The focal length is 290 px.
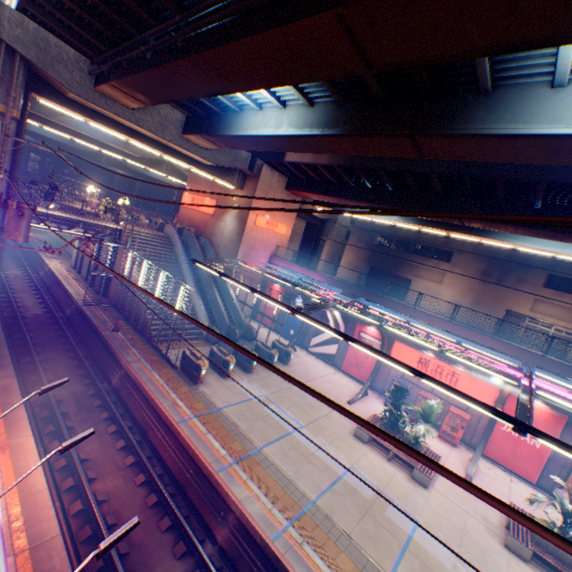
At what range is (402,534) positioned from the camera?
10.5m

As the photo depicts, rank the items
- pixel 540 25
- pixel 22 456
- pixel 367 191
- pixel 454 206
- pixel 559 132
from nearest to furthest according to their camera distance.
pixel 540 25, pixel 559 132, pixel 22 456, pixel 454 206, pixel 367 191

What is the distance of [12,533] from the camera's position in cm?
716

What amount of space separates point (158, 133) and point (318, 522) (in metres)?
22.8

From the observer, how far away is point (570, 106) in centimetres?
767

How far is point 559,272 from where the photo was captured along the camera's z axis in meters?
31.3

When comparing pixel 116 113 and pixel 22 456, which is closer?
pixel 22 456

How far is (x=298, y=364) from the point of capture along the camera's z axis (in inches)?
902

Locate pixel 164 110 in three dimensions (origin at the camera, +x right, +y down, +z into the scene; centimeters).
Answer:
(-808, -1164, 1895)

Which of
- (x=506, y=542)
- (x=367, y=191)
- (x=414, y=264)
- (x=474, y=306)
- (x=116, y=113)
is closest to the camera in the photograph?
(x=506, y=542)

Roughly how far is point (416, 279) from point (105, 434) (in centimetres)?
3921

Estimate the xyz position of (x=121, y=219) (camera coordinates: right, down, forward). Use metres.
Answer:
(-14.86, -6.00, 25.77)

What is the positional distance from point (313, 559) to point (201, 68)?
16.7 metres

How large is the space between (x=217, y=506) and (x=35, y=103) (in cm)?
3314

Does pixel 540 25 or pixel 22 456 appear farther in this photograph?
pixel 22 456

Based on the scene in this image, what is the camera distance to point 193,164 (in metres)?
23.0

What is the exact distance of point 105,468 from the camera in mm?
10859

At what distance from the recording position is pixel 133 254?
22.2 meters

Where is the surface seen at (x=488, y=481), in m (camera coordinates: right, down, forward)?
(10.92, 10.53, 15.42)

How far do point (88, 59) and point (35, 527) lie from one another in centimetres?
2068

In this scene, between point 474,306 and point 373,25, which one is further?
point 474,306

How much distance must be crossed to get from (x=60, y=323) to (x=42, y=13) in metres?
17.2

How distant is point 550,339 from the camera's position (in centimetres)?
1667
